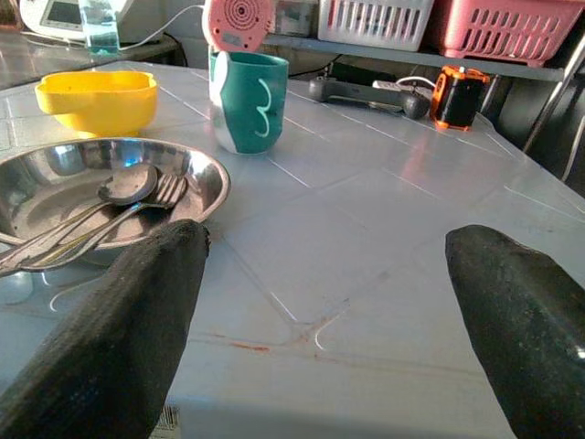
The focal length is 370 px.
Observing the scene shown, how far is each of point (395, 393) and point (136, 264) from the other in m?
0.149

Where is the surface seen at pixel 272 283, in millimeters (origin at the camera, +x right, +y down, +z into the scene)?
(-12, 43, 228)

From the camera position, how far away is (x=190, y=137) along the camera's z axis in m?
0.421

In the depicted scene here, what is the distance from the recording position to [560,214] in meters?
0.368

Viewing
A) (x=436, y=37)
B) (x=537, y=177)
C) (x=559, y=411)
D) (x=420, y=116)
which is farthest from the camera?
(x=436, y=37)

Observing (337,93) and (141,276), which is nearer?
(141,276)

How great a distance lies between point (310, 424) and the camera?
16.0 cm

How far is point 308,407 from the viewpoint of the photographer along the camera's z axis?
0.531ft

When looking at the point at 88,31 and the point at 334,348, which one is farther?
the point at 88,31

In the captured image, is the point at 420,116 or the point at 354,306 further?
the point at 420,116

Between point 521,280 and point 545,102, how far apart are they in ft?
3.009

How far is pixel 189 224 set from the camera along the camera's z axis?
0.304 feet

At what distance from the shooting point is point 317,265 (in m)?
0.248

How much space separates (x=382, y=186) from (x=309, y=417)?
25.6cm

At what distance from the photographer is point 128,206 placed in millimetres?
274

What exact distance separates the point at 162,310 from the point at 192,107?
505 mm

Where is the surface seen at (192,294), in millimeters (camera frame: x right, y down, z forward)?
(-24, 20, 89)

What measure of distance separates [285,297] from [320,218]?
0.325ft

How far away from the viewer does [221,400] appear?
0.161 meters

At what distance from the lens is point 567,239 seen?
0.324 metres

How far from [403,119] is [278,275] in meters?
0.470

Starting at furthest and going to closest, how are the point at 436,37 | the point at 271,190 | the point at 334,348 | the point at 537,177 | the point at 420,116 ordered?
the point at 436,37
the point at 420,116
the point at 537,177
the point at 271,190
the point at 334,348

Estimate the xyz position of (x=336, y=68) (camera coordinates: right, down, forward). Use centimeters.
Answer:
(12.4, -40.7, 103.1)
